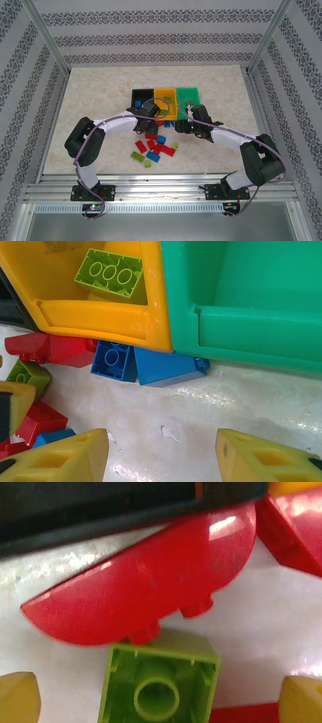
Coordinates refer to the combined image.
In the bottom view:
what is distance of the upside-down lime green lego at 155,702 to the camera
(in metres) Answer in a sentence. The upside-down lime green lego at 155,702 has a depth from the camera of 0.104 m.
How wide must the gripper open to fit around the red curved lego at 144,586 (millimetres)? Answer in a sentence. Width-wise, the red curved lego at 144,586 comes in at 20 mm.
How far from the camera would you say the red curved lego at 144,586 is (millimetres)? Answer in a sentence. Relative to the camera, the red curved lego at 144,586 sits at a depth of 85 mm.
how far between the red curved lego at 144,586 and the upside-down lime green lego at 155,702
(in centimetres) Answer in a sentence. The real-world distance between the red curved lego at 144,586 and the upside-down lime green lego at 155,702 is approximately 4.1 cm.
